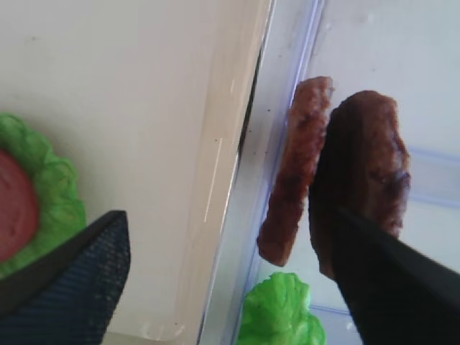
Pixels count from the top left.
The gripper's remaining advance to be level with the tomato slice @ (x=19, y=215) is 0.07 m.
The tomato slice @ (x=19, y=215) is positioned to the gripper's left.
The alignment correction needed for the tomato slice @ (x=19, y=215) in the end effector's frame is 0.12 m left and 0.04 m down.
